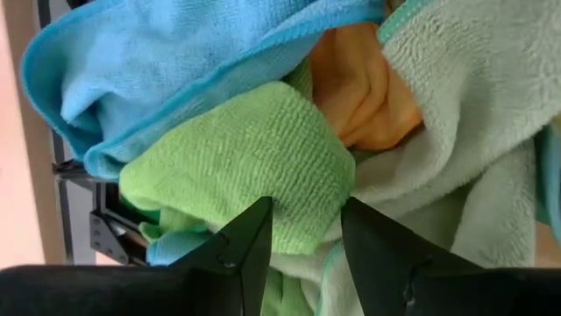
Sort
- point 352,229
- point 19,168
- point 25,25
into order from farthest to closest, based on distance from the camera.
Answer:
1. point 19,168
2. point 25,25
3. point 352,229

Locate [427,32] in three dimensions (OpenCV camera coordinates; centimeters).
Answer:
(4.7, -4.1, 9.1)

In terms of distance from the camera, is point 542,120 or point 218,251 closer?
point 218,251

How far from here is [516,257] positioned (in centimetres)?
10.4

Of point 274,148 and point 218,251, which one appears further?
point 274,148

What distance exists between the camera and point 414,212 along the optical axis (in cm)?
13.8

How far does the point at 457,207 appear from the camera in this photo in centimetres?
13.3

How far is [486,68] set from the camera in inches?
3.73

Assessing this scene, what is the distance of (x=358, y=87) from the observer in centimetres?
13.6

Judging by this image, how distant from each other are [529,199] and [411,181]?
42mm

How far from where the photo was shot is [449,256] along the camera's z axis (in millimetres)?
62

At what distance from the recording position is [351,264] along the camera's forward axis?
92 mm

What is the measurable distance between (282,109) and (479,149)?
0.080 metres

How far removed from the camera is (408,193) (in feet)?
0.434

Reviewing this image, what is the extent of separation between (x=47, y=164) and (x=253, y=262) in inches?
16.45

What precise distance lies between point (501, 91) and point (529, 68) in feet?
0.034

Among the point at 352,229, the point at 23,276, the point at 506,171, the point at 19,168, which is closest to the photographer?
the point at 23,276

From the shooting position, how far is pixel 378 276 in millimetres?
71

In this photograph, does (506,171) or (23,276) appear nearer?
(23,276)

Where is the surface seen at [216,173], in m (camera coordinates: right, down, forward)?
(-0.027, 0.005, 0.113)

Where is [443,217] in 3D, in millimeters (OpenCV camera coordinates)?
(77, 27, 134)

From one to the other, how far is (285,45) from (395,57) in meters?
0.042
